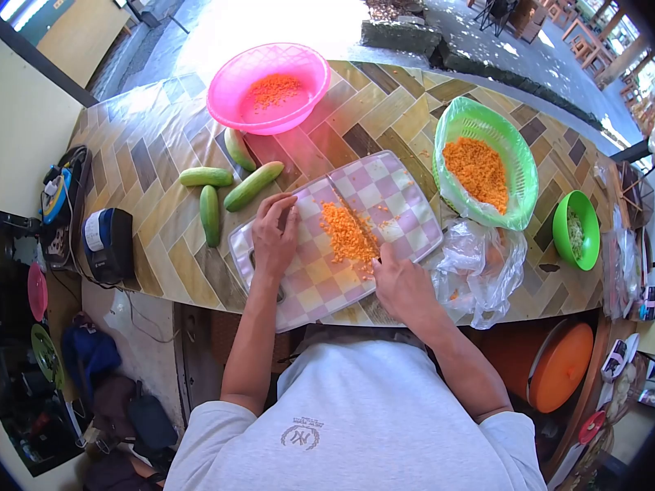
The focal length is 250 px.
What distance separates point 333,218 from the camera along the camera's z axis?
1.429 ft

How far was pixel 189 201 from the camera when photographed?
1.519 ft

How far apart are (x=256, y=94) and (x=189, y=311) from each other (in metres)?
0.685

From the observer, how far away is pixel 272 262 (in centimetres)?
38.3

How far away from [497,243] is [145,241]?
73.0cm

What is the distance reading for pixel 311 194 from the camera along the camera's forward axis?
1.478 ft

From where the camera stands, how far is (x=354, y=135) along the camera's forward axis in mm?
475

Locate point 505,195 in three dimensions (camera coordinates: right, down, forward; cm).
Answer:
(35.7, -9.7, 40.5)

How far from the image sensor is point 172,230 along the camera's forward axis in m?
0.456

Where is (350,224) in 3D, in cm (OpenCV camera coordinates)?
(3.9, -3.6, 43.2)

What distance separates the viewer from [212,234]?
427 mm

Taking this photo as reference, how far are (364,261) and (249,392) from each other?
0.298m

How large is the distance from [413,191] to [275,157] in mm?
275

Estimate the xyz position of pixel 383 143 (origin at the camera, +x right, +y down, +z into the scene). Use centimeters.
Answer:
(11.5, -20.6, 47.2)

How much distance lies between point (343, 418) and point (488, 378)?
220mm

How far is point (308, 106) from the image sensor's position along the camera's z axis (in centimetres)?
38.8

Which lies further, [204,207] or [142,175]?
[142,175]

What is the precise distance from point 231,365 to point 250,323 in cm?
8.4

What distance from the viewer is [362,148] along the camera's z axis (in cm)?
47.0
